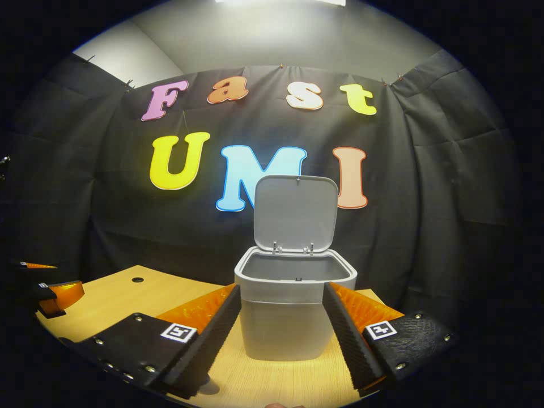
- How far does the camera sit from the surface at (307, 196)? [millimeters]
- I'd estimate 407mm.
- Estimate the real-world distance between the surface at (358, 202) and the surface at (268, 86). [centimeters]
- The distance is about 80.1cm.
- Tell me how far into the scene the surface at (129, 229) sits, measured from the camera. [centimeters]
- The surface at (129, 229) sits about 66.7cm away.
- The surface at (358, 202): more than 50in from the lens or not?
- no
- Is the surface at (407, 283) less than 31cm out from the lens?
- no
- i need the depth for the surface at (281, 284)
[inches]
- 8.9in or so.
